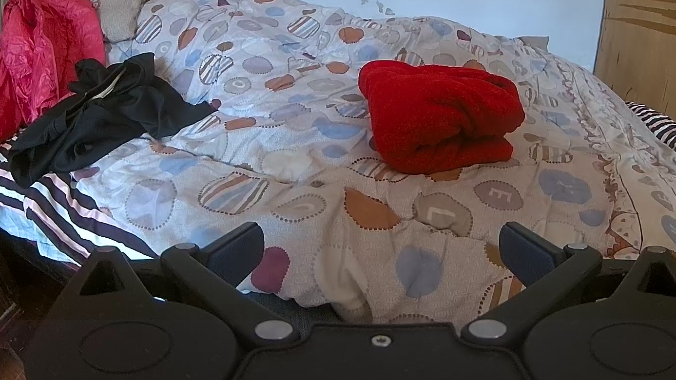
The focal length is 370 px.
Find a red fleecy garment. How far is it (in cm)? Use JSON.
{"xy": [441, 116], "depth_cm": 39.6}
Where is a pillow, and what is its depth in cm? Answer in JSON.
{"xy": [129, 1], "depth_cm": 72.2}
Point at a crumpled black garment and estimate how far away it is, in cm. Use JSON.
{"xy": [105, 108], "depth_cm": 40.8}
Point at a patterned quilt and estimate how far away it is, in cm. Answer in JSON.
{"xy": [290, 142], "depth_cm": 44.7}
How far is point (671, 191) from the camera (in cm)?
34.3
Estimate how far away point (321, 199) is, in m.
0.321
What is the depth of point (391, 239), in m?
0.314
